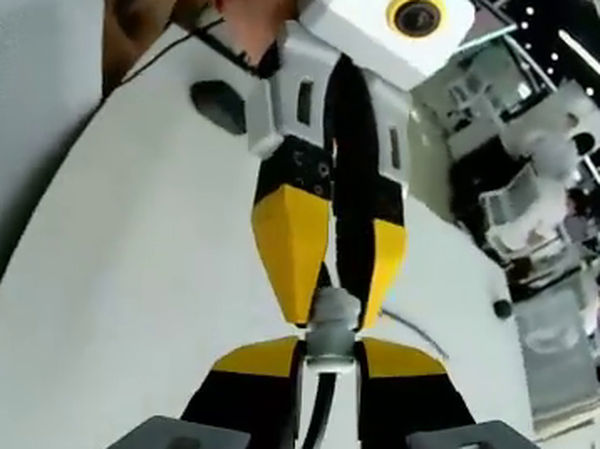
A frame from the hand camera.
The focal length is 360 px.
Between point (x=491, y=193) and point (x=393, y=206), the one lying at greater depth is point (x=491, y=193).
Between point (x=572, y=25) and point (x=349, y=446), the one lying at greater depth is point (x=572, y=25).
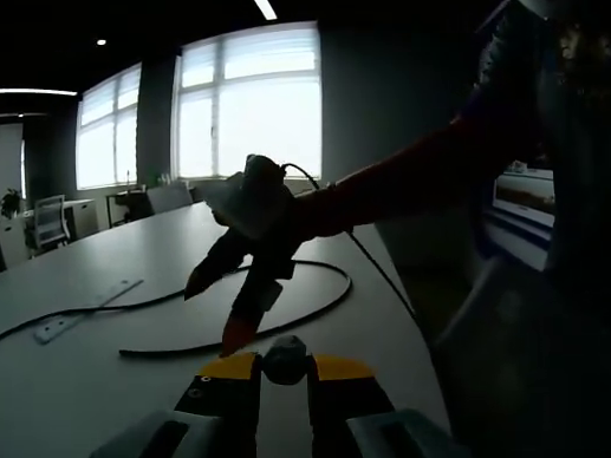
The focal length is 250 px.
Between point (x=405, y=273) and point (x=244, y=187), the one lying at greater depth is point (x=405, y=273).
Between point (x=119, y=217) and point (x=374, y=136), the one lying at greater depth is point (x=119, y=217).
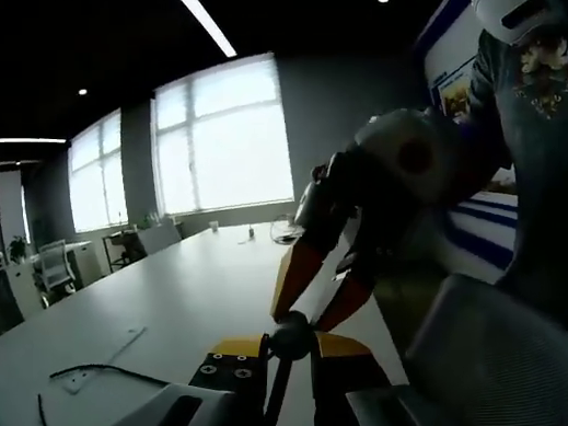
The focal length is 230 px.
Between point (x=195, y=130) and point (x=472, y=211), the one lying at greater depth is point (x=195, y=130).
